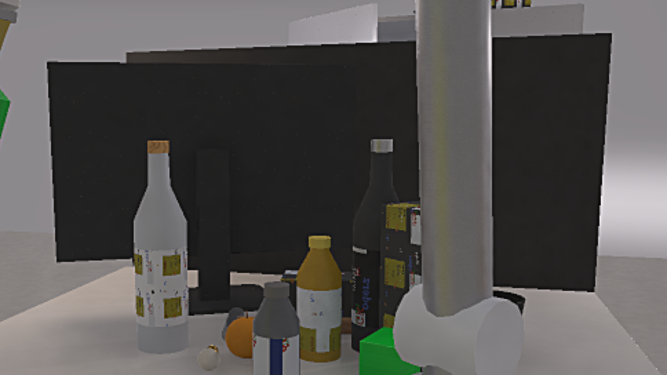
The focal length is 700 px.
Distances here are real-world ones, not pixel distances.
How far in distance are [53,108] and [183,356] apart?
0.49m

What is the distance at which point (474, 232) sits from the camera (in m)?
0.73

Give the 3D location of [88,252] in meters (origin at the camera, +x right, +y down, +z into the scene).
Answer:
(-0.424, 0.113, 1.180)

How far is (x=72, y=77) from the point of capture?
114.8cm

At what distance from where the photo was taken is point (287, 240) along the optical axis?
130.6cm

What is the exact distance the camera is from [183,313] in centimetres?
98.9

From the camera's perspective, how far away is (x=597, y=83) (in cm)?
143.8

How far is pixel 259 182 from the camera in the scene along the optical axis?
127.8 centimetres

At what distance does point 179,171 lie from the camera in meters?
1.22

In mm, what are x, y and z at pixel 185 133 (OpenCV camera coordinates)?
(-260, -96, 1222)

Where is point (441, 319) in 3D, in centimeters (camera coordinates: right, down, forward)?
(11.1, 13.7, 74.6)

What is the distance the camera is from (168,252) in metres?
0.96

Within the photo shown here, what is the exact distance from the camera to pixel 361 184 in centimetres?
152.7
